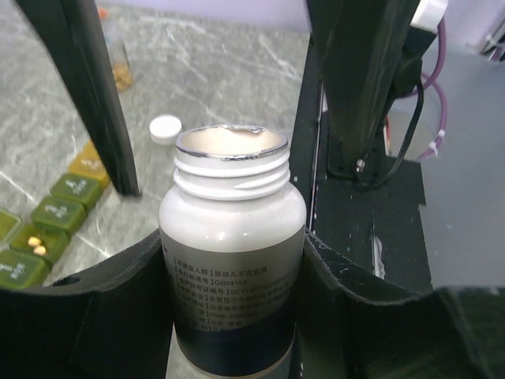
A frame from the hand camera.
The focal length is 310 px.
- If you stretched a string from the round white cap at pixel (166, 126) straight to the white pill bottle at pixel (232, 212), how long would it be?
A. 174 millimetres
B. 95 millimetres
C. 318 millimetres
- C
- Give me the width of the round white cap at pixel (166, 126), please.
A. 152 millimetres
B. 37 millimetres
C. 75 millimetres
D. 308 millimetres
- B
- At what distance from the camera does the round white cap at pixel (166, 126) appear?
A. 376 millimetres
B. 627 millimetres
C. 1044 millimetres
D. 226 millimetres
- A
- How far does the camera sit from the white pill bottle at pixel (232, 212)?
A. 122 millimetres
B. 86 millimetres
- B
